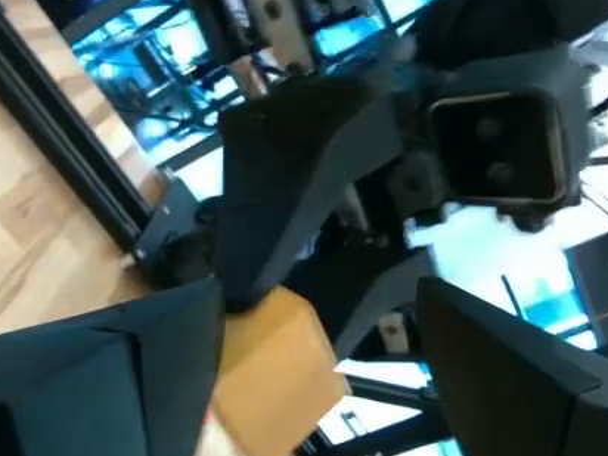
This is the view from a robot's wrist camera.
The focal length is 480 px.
1. Range to the block @ (273, 377)?
10.9 cm or so.
2. Report the point-to-point distance between the block @ (273, 377) and the spot at pixel (422, 53).
Approximately 17.9 cm.
3. what is distance of the spot at pixel (21, 238) to the camera
Approximately 38.3 cm.
4. Can you tell if the spot at pixel (148, 77) is more than 600 cm away from the camera?
no
5. Pick the farther one: the spot at pixel (470, 431) or the spot at pixel (350, 61).
The spot at pixel (350, 61) lies farther out.
6. Find the distance between the spot at pixel (422, 53) and the camera.
I'd say 22.9 cm.
7. What's the depth to the spot at pixel (197, 372)?
8.2 cm.
